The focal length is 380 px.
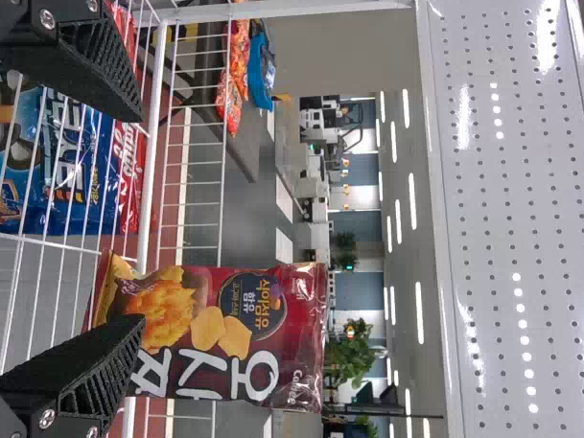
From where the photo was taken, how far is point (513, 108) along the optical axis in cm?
42.3

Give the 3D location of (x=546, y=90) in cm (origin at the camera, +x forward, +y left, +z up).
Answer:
(42.3, -28.9, 14.7)

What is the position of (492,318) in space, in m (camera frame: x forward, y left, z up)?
(0.383, -0.205, -0.102)

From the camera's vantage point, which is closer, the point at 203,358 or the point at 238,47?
the point at 203,358

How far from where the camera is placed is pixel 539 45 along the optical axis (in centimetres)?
43.6

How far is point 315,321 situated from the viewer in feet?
1.31

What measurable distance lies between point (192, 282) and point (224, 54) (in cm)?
112.3

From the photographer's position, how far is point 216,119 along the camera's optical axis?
4.111 ft

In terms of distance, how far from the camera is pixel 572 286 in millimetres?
381

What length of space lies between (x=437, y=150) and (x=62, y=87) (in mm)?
386

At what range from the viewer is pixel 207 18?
0.52m

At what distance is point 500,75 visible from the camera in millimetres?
432

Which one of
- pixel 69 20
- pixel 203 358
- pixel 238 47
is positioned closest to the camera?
pixel 69 20

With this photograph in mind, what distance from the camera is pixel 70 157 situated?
40.8 cm

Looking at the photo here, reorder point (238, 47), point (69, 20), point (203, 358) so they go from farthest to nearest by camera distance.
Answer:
point (238, 47) → point (203, 358) → point (69, 20)

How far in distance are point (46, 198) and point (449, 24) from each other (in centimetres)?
50.5

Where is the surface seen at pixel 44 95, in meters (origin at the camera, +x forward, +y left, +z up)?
(0.397, 0.262, 0.131)

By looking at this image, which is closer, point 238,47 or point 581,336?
point 581,336

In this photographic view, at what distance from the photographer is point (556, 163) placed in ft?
1.33

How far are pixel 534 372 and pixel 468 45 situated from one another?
36.9 centimetres

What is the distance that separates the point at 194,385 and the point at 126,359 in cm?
24.8

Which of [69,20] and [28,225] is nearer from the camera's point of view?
[69,20]

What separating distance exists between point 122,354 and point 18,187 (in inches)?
13.91
